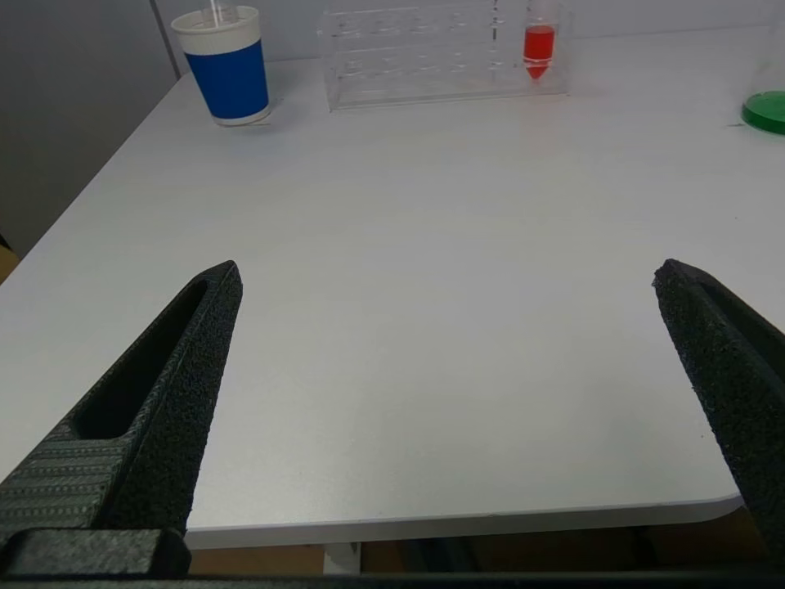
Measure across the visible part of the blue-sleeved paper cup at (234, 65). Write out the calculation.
Actual span ≈ 6.6 cm
Edge pixels: (192, 71), (263, 62)
Span in the image = √((263 - 192)² + (71 - 62)²) = 72 px
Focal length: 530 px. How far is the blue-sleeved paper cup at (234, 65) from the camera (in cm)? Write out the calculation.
Depth = focal length · actual span / span in the image = 530 · 6.6 / 72 = 48.6 cm
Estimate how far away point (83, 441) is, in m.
0.07
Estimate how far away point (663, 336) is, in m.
0.28
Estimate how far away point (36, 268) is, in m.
0.36
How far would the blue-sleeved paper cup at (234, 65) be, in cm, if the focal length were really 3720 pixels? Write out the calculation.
Depth = focal length · actual span / span in the image = 3720 · 6.6 / 72 = 341.0 cm
